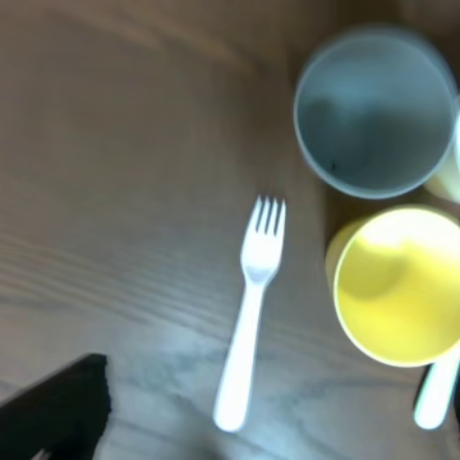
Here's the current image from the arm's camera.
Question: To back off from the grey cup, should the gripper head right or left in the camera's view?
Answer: left

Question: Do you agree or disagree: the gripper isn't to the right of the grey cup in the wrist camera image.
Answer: agree

